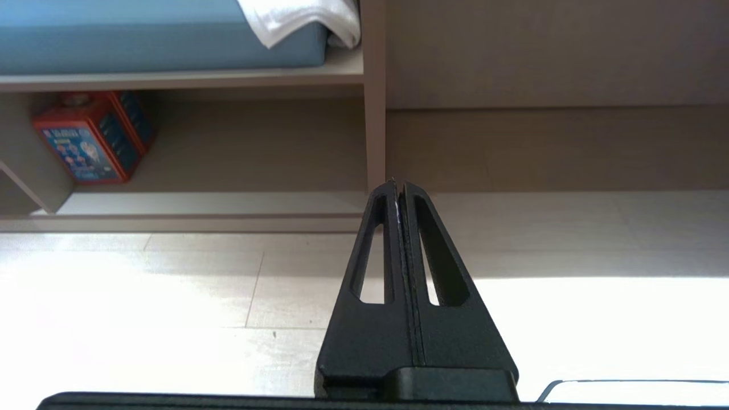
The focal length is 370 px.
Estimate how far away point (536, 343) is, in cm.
72.8
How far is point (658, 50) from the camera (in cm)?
107.9
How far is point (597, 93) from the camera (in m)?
1.185
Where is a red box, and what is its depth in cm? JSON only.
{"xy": [82, 132], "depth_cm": 84.7}
